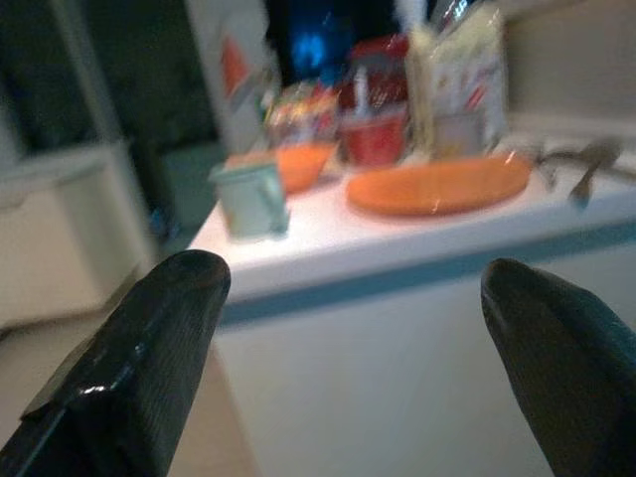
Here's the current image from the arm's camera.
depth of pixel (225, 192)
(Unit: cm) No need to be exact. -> 45
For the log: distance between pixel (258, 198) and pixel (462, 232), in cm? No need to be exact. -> 22
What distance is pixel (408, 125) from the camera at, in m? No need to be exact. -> 0.75
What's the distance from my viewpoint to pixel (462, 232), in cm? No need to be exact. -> 41
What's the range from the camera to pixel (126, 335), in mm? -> 63
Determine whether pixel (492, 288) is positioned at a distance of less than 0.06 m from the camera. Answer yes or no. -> no
